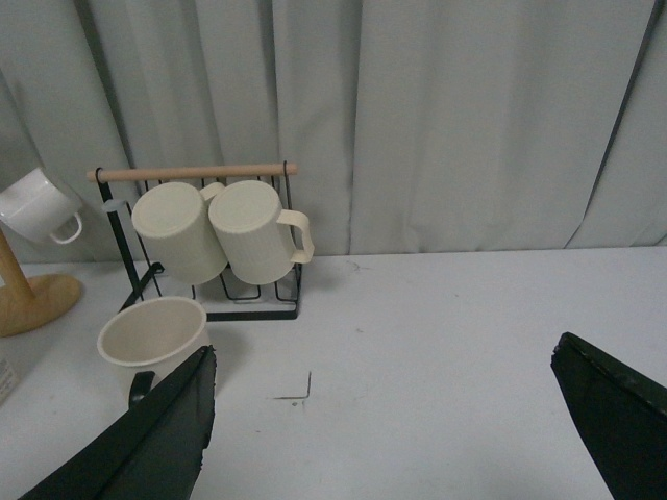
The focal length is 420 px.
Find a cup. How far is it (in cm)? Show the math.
Position in the image: (35, 208)
Opposite edges: (22, 236), (59, 189)
Size in the image = √((59 − 22)² + (236 − 189)²) = 60 px
Real size ≈ 6.8 cm
Depth = focal length × real size / size in the image = 420 × 6.8 / 60 = 47.6 cm
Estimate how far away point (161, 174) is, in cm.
47.6
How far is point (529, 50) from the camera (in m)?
0.472
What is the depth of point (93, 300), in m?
0.557
